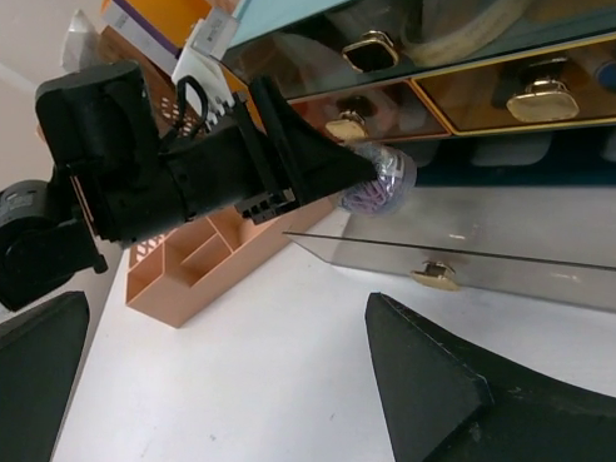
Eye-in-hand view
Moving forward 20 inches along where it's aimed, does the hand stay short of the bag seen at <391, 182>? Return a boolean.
false
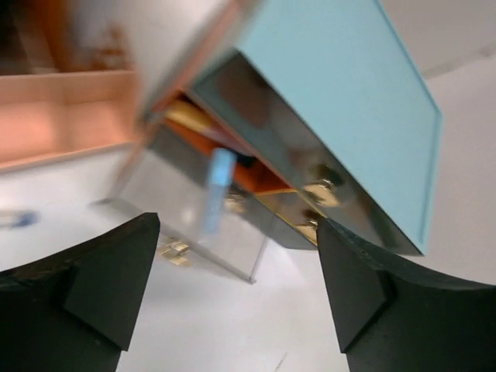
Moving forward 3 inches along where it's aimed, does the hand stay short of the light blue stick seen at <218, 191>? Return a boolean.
true
